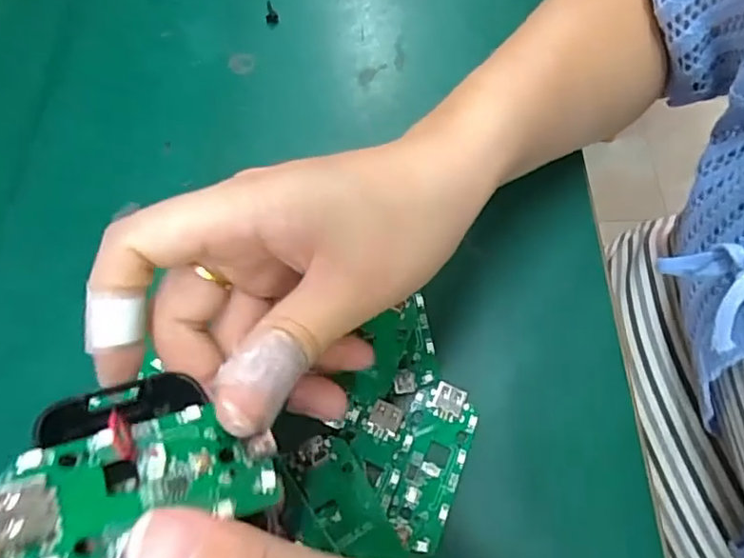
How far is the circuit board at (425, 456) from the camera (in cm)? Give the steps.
Edges: (455, 386), (405, 546)
Actual span ≈ 7.0 cm
Span in pixels = √((455 - 405)² + (546 - 386)²) = 168 px
Focal length ≈ 580 px
Depth = focal length · actual span / span in pixels = 580 · 7.0 / 168 = 24.2 cm
